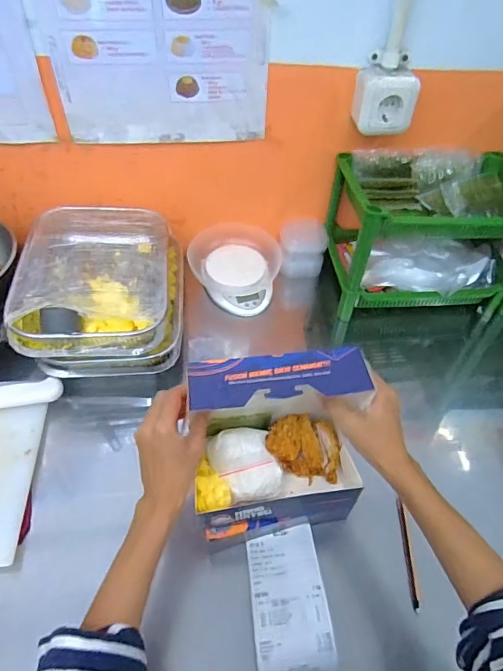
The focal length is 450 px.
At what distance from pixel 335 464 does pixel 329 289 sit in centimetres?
43.3

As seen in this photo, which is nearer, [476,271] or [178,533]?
[178,533]

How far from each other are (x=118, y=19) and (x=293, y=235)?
0.412 meters

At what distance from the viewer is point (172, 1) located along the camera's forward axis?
568 millimetres

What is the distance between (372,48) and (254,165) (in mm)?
254

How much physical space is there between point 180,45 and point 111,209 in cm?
26.1

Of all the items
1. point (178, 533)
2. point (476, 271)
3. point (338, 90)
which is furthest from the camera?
point (476, 271)

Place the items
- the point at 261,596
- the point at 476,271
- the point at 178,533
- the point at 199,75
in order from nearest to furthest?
the point at 261,596
the point at 178,533
the point at 199,75
the point at 476,271

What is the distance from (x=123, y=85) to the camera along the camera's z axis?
2.077 ft

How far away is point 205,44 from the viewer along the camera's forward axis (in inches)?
23.99

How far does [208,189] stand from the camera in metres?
0.823

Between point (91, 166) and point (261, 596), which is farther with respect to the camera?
point (91, 166)

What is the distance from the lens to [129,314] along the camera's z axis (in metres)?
0.652

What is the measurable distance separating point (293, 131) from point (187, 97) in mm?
197

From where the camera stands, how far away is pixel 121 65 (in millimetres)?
614

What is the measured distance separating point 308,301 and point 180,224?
0.289 metres

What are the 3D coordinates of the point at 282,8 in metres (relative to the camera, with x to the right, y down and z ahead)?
(0.041, -0.423, 0.587)

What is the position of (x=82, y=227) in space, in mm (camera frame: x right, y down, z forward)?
(-271, -173, 727)

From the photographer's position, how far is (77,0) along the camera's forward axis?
554 mm

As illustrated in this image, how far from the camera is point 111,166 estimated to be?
77.6 centimetres

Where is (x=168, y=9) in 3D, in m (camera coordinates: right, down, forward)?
(-0.105, -0.412, 0.574)

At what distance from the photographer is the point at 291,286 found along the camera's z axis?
886 millimetres
